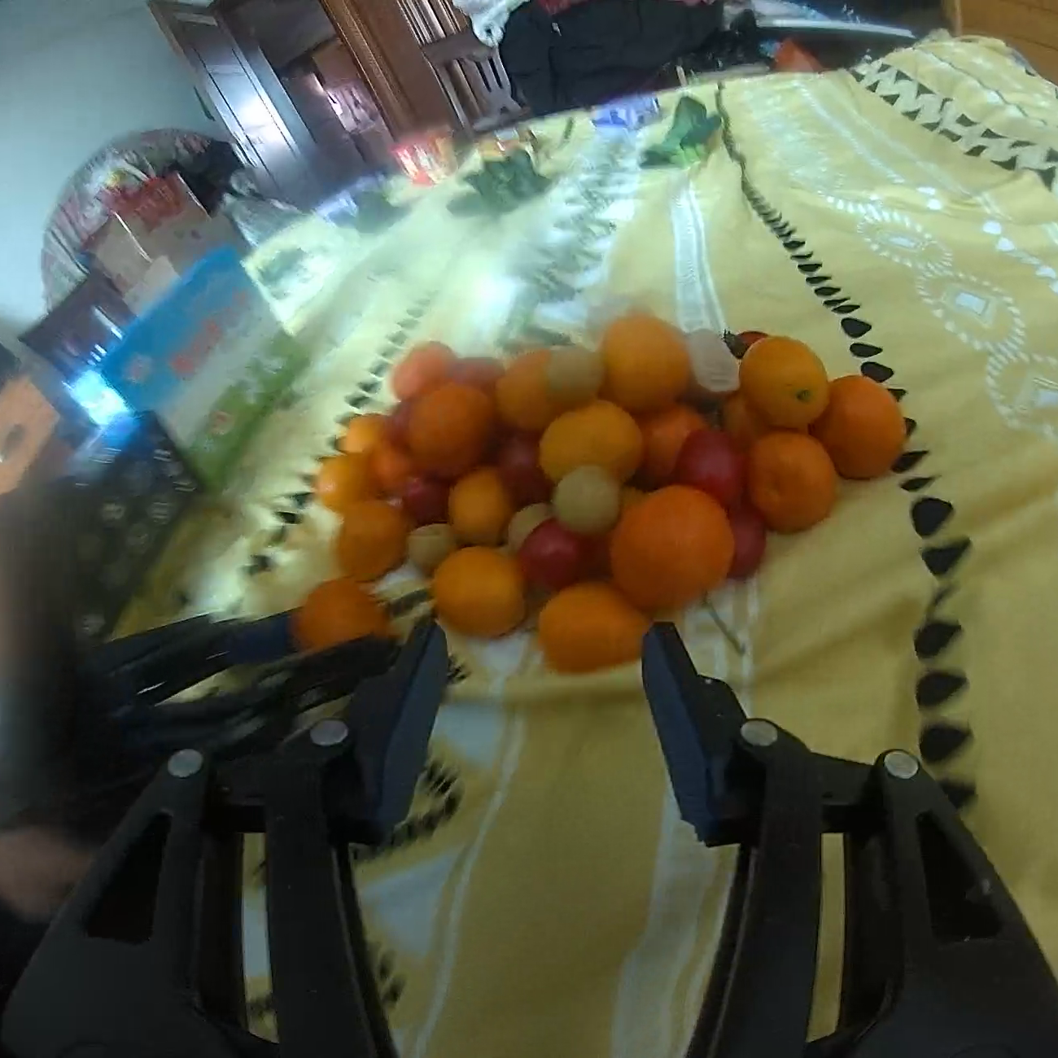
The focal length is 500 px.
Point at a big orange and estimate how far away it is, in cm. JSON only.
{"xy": [673, 545], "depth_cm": 14.0}
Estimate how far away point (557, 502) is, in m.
0.16
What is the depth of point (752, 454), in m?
0.16
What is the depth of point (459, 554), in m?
0.19
